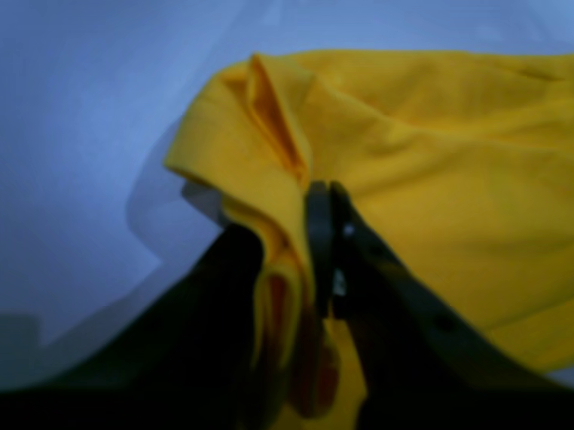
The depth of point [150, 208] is 13 cm.
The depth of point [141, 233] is 13 cm.
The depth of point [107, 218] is 13 cm.
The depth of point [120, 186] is 13 cm.
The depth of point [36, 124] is 12 cm.
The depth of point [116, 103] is 13 cm.
